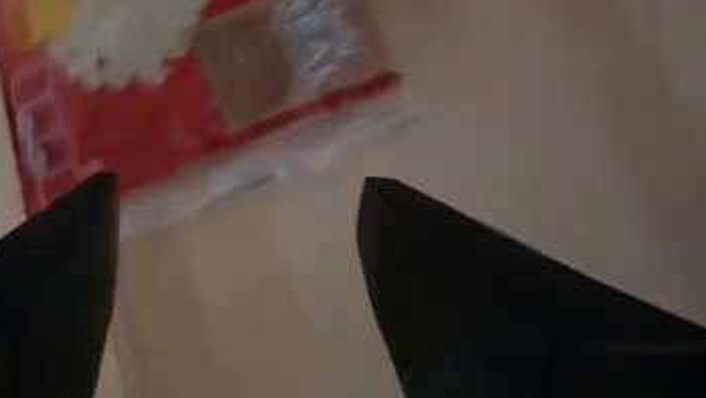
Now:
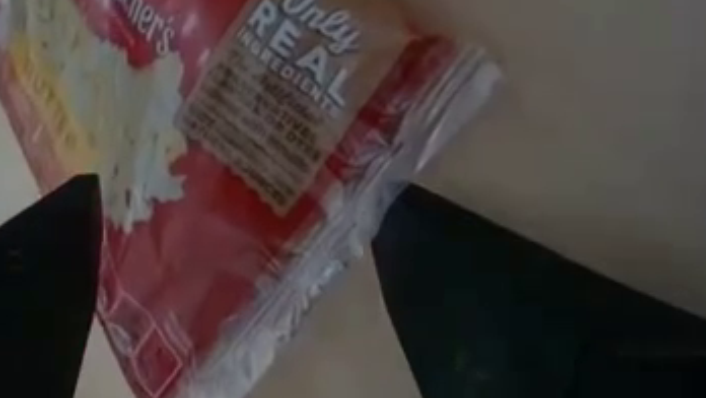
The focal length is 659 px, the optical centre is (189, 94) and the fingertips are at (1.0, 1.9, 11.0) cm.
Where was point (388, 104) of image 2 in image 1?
[345, 100]
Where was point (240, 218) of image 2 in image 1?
[196, 119]
